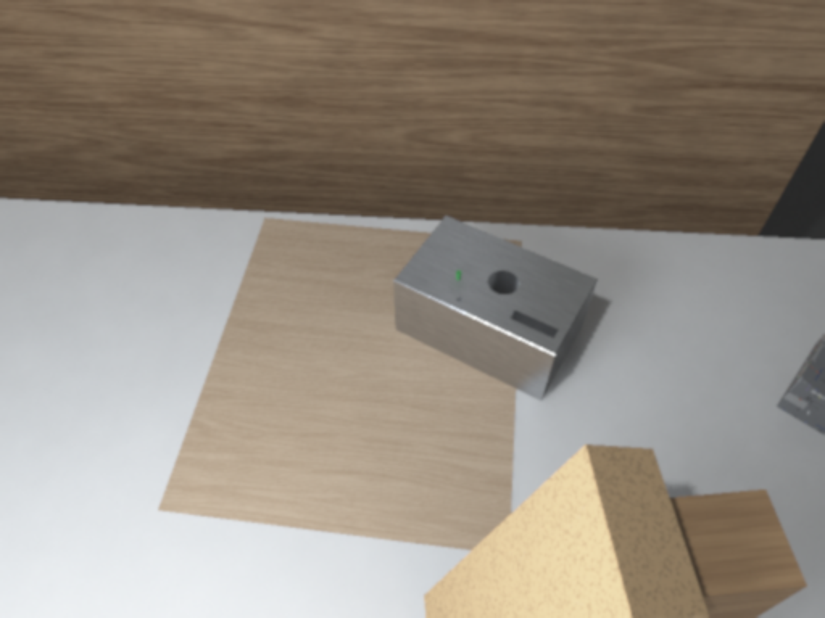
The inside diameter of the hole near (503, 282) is 2.9 centimetres.
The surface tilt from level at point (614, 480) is 18°.
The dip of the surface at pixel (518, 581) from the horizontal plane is 72°.
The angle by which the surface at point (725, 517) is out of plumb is 90°.
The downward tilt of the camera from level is 53°.
